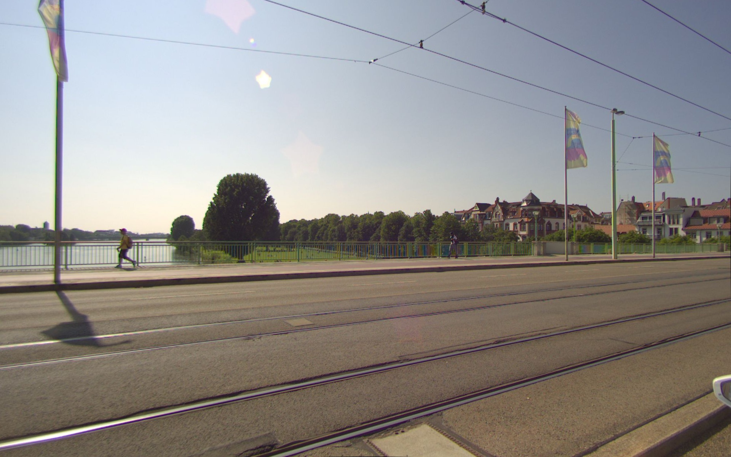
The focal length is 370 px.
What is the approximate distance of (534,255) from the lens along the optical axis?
25682 millimetres

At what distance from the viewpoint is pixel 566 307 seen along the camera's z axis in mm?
7265

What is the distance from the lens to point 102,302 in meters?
8.09

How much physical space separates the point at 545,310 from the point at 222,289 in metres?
7.96

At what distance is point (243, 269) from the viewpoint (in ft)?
48.5

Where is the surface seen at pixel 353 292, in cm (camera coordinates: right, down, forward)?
(-38, 152, 967)

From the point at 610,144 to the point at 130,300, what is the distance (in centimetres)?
3160

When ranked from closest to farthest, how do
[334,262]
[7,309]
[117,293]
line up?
[7,309] < [117,293] < [334,262]

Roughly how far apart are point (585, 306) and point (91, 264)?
1765 centimetres

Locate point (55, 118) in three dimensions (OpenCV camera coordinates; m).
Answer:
(-9.65, -3.34, 11.56)

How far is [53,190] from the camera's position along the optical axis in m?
11.5

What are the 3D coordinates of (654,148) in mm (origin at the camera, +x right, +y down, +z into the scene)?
(23624, -6552, 30944)

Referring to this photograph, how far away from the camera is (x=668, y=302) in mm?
7949

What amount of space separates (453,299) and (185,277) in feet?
30.7

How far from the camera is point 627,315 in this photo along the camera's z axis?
22.5ft

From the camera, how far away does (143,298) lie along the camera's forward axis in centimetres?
878

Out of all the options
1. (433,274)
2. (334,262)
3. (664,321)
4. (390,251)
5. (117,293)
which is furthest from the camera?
(390,251)

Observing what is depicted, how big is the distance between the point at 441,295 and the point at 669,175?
31.7 m

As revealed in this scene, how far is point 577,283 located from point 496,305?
508 centimetres

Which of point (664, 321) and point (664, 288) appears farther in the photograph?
point (664, 288)

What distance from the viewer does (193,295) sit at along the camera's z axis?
9.35m

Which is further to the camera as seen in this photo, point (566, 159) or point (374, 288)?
point (566, 159)

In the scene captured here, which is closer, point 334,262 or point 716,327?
point 716,327
